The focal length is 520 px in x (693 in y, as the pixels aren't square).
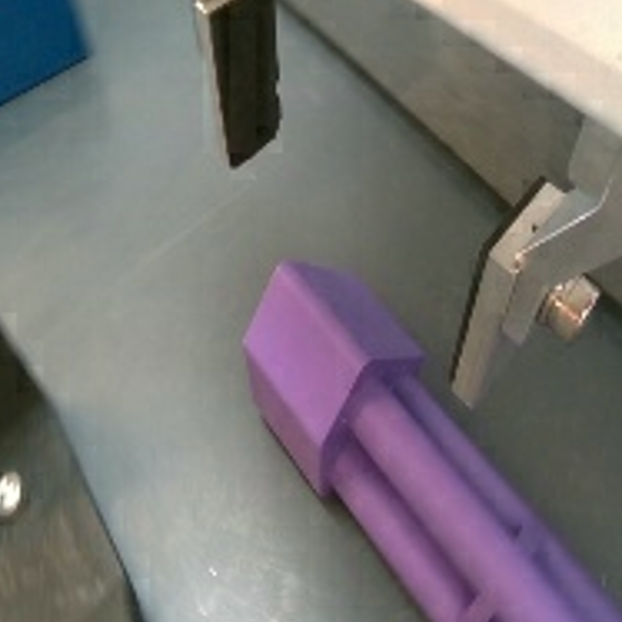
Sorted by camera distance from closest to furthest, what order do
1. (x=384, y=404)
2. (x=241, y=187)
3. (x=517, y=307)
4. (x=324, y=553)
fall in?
(x=517, y=307)
(x=384, y=404)
(x=324, y=553)
(x=241, y=187)

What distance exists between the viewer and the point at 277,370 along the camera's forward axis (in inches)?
6.74

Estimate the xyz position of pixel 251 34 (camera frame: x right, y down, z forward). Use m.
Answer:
(-0.017, -0.059, 0.149)

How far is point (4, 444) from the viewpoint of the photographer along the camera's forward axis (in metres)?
0.203

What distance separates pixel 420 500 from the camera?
0.150 meters

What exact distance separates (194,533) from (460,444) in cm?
9.9

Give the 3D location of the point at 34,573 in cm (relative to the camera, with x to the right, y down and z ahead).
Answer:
(-9.6, 6.8, 17.9)

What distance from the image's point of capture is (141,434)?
21.0 centimetres

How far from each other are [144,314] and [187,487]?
7.0 centimetres

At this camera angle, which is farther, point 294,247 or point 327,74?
point 327,74

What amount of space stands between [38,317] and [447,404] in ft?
0.608

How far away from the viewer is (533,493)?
189 mm

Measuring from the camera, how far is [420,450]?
0.152 meters

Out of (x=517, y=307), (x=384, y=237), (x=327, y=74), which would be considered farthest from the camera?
(x=327, y=74)

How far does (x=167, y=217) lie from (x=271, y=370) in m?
0.122

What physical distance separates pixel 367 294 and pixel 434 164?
0.317ft

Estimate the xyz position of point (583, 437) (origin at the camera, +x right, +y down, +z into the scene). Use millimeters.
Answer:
(107, 37, 198)

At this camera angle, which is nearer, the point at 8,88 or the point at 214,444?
the point at 214,444

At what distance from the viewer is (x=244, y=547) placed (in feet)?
0.610

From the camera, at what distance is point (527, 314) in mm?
107

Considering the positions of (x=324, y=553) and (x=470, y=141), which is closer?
(x=324, y=553)

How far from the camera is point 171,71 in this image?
326 mm

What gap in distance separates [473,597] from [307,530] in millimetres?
61
